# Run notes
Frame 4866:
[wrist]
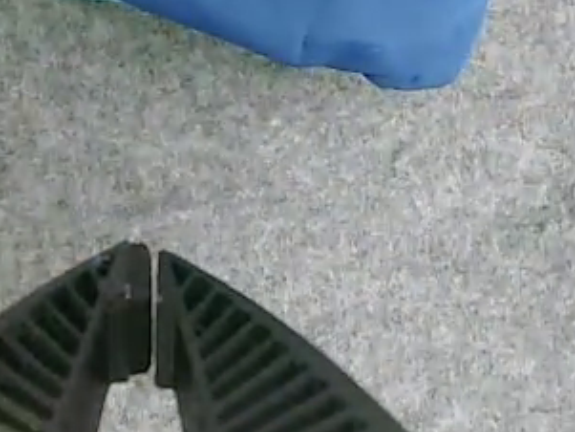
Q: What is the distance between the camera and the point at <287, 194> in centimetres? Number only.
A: 29.2
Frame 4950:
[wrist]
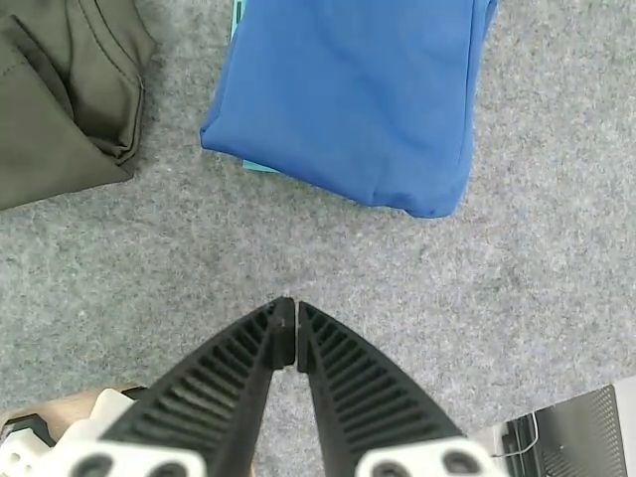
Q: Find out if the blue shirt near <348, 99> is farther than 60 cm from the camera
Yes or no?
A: no
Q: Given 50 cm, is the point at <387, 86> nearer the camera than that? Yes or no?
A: yes
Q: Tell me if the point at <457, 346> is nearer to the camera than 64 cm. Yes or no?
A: yes
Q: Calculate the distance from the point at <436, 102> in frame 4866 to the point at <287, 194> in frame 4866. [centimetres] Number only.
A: 6.5
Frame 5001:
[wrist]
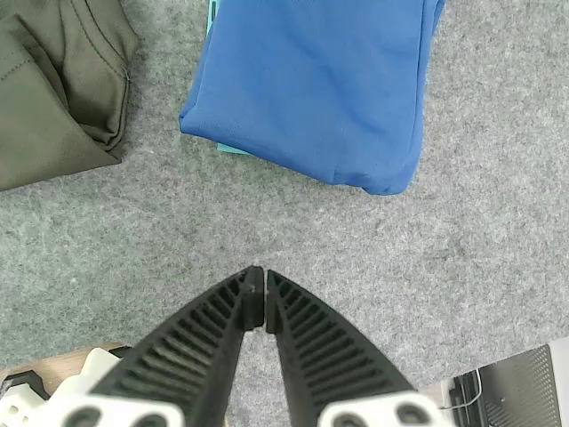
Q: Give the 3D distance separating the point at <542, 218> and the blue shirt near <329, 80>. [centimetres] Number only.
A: 24.6
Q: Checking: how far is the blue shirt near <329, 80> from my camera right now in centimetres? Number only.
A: 24.0
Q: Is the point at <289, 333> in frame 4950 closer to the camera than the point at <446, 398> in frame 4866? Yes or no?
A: yes
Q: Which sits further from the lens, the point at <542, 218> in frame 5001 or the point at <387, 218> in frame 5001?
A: point at <542, 218> in frame 5001
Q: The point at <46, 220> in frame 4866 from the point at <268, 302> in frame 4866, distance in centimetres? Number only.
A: 8.0
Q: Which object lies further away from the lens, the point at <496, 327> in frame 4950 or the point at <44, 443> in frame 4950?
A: point at <496, 327> in frame 4950
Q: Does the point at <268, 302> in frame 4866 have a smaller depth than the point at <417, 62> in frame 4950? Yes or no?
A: no
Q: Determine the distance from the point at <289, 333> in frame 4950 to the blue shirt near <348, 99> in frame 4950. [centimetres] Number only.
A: 15.1
